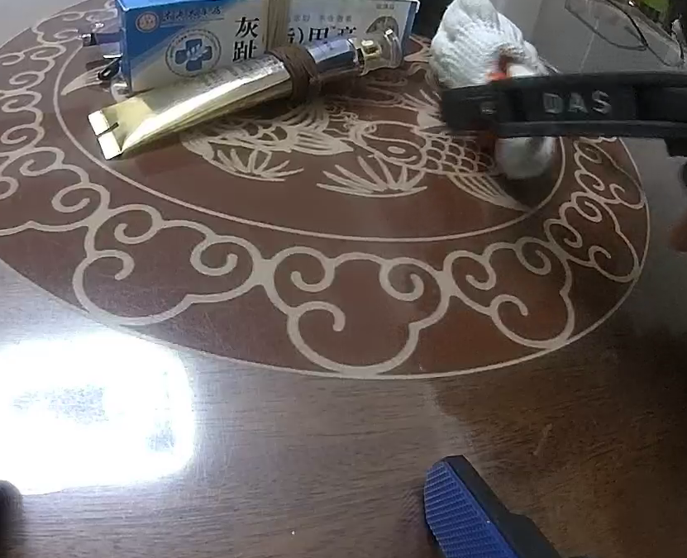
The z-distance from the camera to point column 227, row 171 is 174 mm.
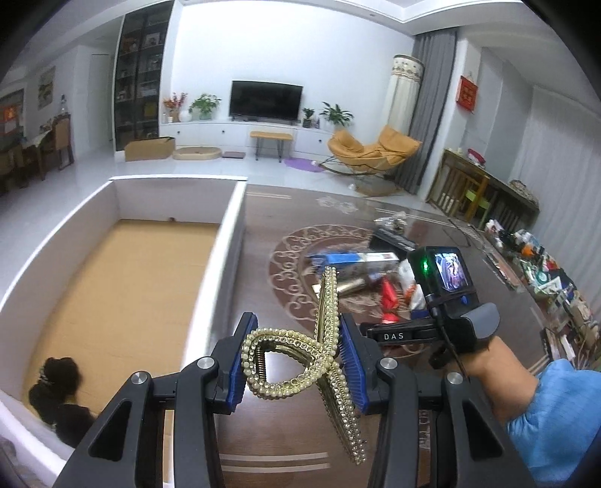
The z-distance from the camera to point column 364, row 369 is 78 mm.
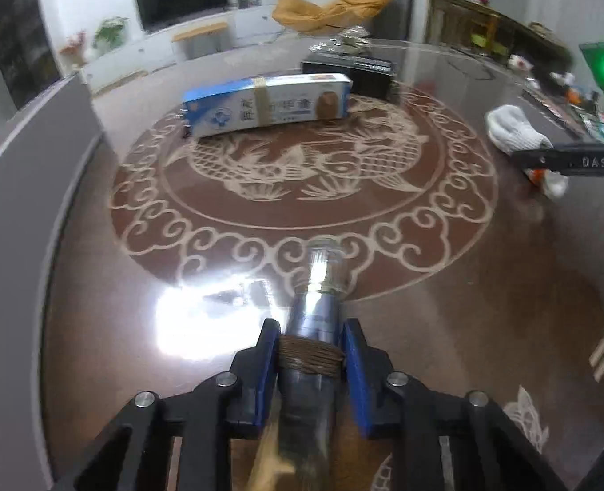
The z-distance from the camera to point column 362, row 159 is 198 mm.
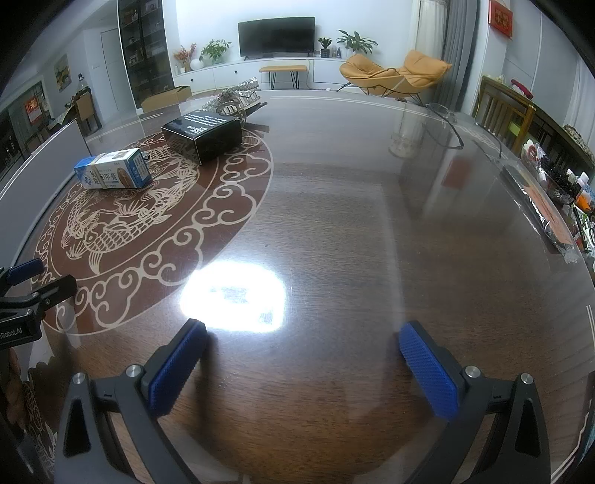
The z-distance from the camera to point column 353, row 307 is 118 mm.
